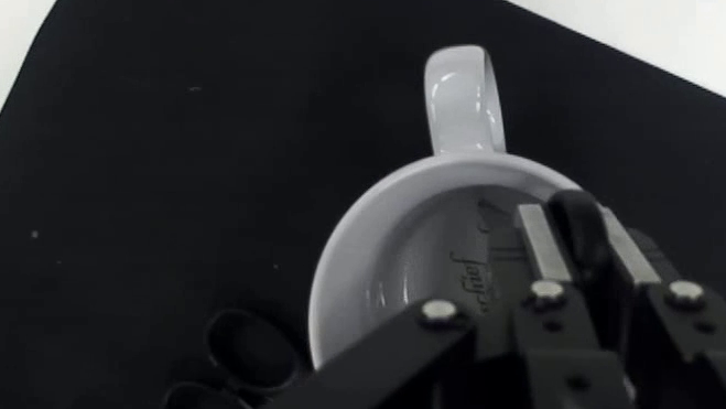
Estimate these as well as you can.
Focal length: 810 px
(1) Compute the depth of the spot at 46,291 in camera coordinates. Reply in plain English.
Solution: Around 357 millimetres.
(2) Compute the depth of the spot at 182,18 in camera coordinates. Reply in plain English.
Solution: Around 347 millimetres.
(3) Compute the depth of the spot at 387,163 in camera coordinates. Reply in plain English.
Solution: Around 321 millimetres.
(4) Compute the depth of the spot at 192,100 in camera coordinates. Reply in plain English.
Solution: Around 344 millimetres.
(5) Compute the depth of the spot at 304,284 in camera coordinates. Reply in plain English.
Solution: Around 329 millimetres.
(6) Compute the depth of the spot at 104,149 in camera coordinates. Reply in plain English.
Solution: Around 353 millimetres.
